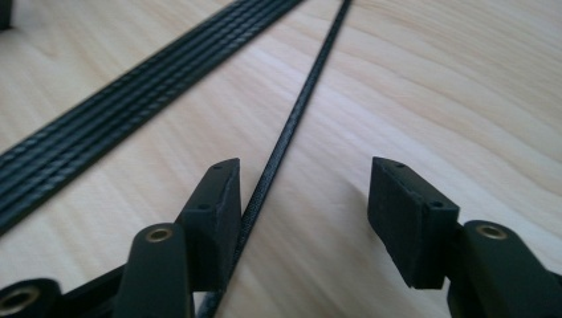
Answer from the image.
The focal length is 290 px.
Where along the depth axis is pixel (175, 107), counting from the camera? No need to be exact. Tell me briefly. Pixel (175, 107) sits about 13cm away.
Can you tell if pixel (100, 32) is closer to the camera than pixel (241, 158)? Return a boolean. False
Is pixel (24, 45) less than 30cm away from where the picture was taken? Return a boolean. True
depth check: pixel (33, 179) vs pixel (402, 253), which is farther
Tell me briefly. Farther: pixel (33, 179)
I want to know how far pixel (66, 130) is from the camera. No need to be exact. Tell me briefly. Depth: 12cm.
